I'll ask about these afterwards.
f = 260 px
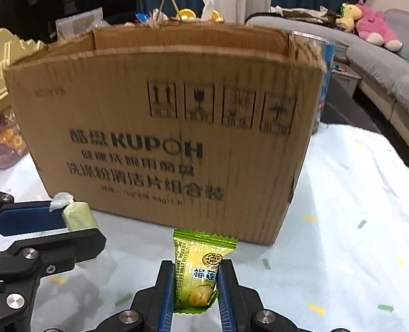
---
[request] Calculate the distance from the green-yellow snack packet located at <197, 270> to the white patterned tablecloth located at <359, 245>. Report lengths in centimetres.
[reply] I get 17.9 centimeters.
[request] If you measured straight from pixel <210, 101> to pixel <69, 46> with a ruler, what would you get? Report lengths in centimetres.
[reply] Roughly 19.9 centimeters.
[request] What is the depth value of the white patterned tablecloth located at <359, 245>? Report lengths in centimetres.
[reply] Somewhere near 20.3 centimeters.
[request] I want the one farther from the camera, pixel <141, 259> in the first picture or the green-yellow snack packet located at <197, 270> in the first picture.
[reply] I'd go with pixel <141, 259> in the first picture.
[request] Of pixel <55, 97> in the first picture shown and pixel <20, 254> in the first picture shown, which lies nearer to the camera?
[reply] Pixel <20, 254> in the first picture shown, it seems.
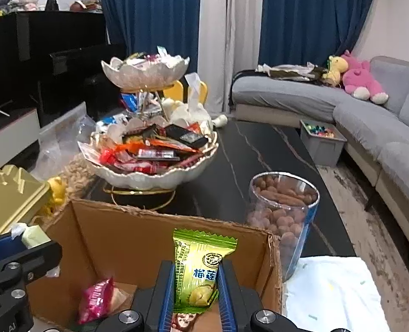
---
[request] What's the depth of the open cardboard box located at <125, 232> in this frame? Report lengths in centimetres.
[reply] Looks like 27.4 centimeters.
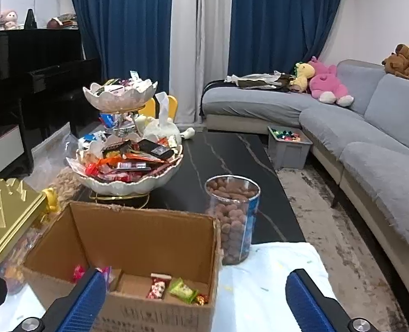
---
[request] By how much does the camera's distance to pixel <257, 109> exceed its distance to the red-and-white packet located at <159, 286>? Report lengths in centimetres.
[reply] by 151.4 centimeters
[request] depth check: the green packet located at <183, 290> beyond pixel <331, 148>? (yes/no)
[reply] no
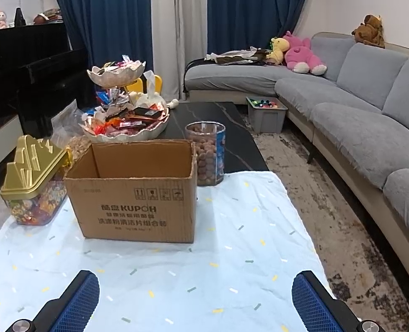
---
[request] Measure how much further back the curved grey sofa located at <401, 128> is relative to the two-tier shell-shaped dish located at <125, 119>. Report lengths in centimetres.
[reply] Roughly 40.4 centimeters.
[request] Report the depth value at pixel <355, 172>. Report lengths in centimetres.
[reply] The camera is 102.7 centimeters from pixel <355, 172>.
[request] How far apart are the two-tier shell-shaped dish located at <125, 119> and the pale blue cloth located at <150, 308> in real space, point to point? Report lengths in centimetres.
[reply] Roughly 54.2 centimeters in a straight line.
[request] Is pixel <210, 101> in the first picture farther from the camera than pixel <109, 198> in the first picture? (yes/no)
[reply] no
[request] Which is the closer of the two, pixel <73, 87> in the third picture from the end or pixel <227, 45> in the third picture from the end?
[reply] Pixel <73, 87> in the third picture from the end sits closer.
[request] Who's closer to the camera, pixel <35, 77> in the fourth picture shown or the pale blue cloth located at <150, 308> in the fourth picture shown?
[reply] The pale blue cloth located at <150, 308> in the fourth picture shown, it seems.
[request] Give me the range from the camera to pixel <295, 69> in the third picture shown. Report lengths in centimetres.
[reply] I'd say 242.4 centimeters.
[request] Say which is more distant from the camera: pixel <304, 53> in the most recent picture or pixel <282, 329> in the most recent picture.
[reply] I'd go with pixel <304, 53> in the most recent picture.
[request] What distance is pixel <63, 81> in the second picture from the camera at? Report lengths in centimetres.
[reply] Its depth is about 158.5 centimeters.
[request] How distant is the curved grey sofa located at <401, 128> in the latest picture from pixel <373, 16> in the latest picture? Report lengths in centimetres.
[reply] 120.6 centimeters or so.
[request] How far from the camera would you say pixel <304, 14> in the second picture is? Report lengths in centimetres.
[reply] 212.0 centimeters.
